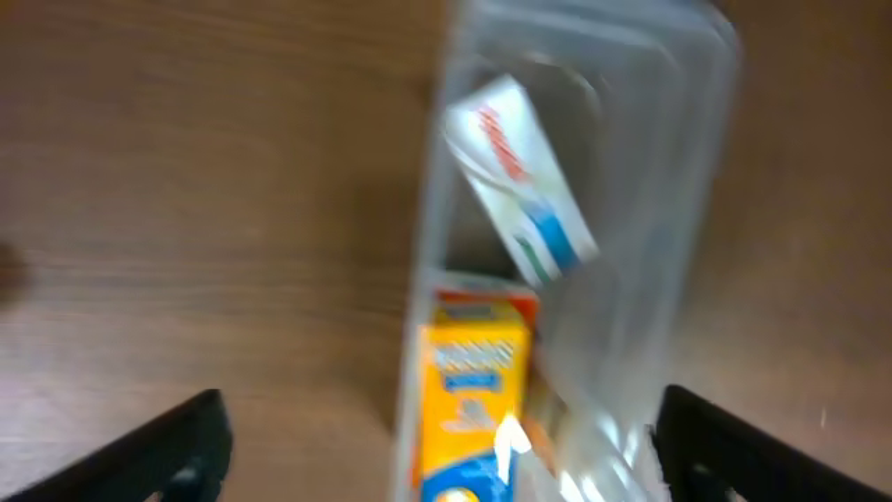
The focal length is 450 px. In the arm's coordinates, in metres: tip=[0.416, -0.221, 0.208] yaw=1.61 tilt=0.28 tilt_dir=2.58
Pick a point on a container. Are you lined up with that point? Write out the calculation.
Container: at (657, 239)
Going straight down, the gripper lands at: (392, 231)
Gap right in the image: about 0.194 m
Gap up in the image: about -0.011 m
Image right, in the arm's axes = (cos(yaw), sin(yaw)) = (cos(1.61), sin(1.61)) = (-0.039, 0.999)
Image up, in the arm's axes = (-sin(yaw), cos(yaw)) = (-0.999, -0.039)
Move = gap right * image right + gap up * image up = 0.194 * (-0.039, 0.999) + (-0.011) * (-0.999, -0.039) = (0.003, 0.194) m
New position = tip + move = (0.416, -0.221) + (0.003, 0.194) = (0.419, -0.027) m
Length of the move = sqrt(0.003^2 + 0.194^2) = 0.194 m
Lined up (within 0.02 m)? 0.194 >= 0.02, so no
